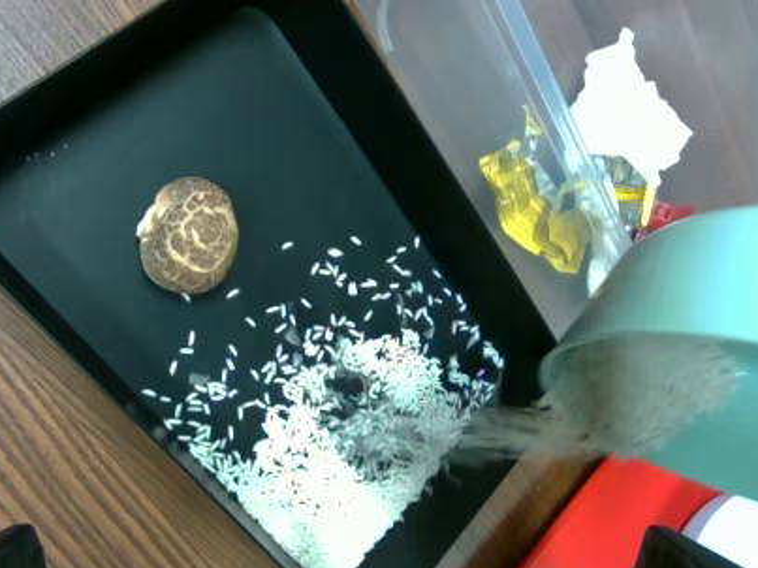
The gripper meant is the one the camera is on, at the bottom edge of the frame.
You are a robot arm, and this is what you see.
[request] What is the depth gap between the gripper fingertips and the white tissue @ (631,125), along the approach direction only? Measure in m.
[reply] Approximately 0.307 metres.
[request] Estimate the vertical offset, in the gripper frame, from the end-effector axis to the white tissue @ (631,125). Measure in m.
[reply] Move the gripper 0.029 metres up.
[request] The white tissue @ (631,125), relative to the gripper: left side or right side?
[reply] Going by the photo, right.
